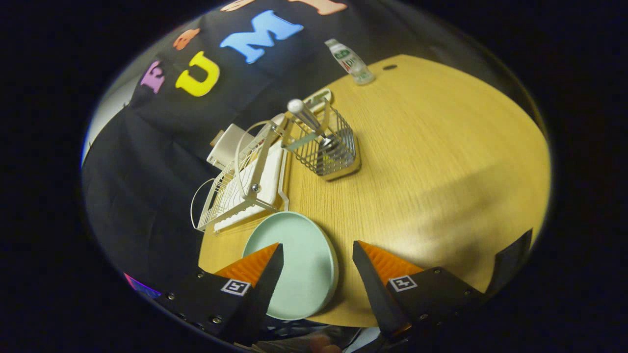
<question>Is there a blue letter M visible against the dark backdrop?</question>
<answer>Yes, there is.</answer>
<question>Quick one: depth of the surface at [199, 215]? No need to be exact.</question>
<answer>Roughly 83 centimetres from the viewpoint.</answer>
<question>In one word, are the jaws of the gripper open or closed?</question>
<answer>Open</answer>
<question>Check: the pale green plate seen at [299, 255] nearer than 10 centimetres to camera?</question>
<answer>No</answer>
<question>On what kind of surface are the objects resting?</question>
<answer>A light wooden table</answer>
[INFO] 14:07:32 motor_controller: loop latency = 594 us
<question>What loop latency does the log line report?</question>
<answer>594 us</answer>
